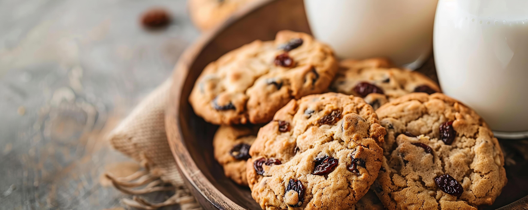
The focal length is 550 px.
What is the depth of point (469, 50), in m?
0.265
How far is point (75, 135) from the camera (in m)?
0.390
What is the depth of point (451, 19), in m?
0.268
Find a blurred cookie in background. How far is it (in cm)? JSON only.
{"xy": [379, 80], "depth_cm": 30.1}
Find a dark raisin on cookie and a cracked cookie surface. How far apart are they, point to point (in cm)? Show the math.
Dark raisin on cookie: pixel (367, 88), depth ≈ 29.1 cm
Cracked cookie surface: pixel (262, 79), depth ≈ 29.7 cm
Difference across the image ≈ 5.6 cm
Depth difference = 29.7 - 29.1 = 0.6 cm
Straight-line distance = √(difference across the image² + depth difference²) = √(5.6² + 0.6²) = 5.6 cm
